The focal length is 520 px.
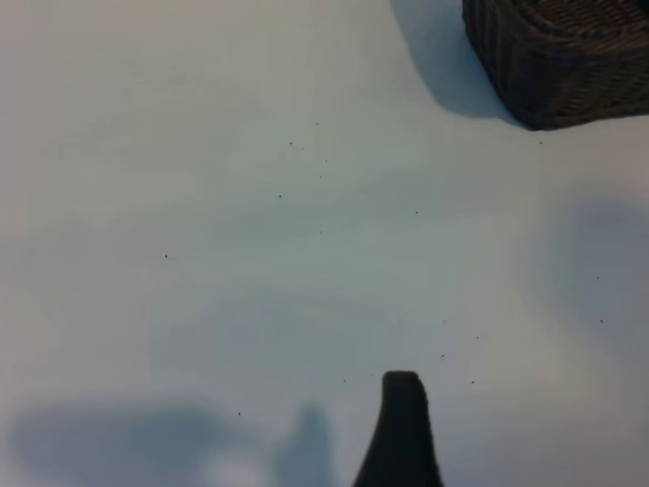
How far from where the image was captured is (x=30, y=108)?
0.34 meters

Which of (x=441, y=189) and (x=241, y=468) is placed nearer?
(x=241, y=468)

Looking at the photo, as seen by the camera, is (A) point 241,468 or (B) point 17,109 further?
(B) point 17,109

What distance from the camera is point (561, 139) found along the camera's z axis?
33.9 centimetres

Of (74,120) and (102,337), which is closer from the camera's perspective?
(102,337)

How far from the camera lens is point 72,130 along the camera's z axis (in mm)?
330

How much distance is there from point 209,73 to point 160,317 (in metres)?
0.17

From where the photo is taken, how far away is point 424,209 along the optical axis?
308mm

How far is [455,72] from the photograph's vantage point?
1.203 ft

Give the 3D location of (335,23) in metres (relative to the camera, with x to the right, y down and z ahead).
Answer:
(0.003, -0.152, 0.387)

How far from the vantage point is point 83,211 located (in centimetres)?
30.0

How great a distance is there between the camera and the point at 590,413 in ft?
0.83

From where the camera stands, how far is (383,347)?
265 mm

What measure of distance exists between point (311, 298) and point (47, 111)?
0.21 m

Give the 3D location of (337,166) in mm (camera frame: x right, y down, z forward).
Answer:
(4, -39, 322)

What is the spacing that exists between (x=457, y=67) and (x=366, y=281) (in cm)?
18.0

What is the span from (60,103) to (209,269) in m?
0.16

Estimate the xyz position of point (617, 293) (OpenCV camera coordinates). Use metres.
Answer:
(0.154, 0.034, 0.285)

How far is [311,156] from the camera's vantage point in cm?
32.5

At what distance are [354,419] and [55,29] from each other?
33.5cm

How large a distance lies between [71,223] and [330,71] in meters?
0.19
